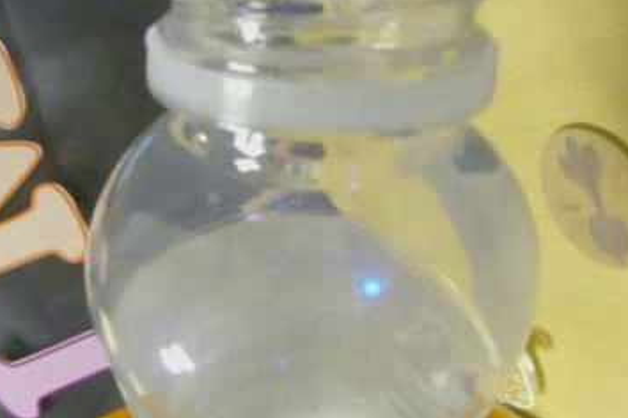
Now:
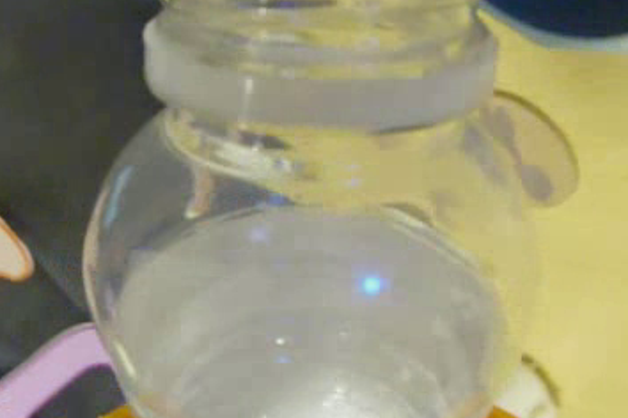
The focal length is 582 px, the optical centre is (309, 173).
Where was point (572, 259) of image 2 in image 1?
[627, 331]
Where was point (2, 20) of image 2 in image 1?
[119, 9]
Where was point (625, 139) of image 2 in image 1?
out of view
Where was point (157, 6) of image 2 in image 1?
hidden
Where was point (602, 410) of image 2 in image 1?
out of view
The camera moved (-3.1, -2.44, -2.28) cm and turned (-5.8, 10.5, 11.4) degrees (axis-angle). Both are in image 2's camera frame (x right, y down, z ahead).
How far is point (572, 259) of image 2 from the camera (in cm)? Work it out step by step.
Match in image 1: (627, 331)
Lens distortion: too large to triangulate
Depth ≈ 36.9 cm
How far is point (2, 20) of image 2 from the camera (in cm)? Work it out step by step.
Match in image 1: (119, 9)
Lens distortion: too large to triangulate
Depth ≈ 64.6 cm
